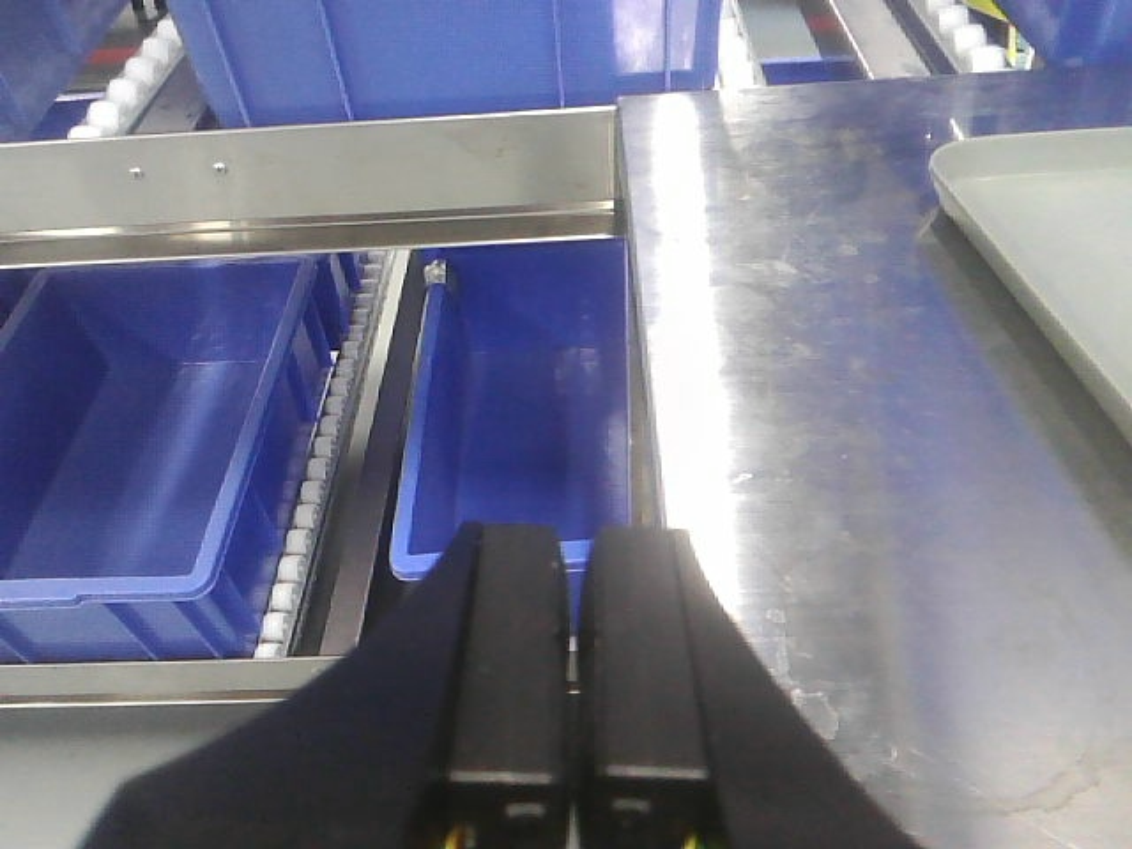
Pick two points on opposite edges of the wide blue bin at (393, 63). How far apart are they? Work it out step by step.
Real size ≈ 31.2 cm
Endpoints: (193, 63), (715, 63)
Size in pixels = 715 − 193 = 522 px
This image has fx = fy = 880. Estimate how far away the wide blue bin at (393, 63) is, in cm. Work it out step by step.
Distance = focal length × real size ÷ size in pixels = 880 × 31.2 ÷ 522 = 52.6 cm
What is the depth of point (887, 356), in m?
0.31
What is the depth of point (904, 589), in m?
0.23
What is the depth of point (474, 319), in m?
1.12
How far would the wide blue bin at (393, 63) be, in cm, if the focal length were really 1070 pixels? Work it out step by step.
Distance = focal length × real size ÷ size in pixels = 1070 × 31.2 ÷ 522 = 64.0 cm
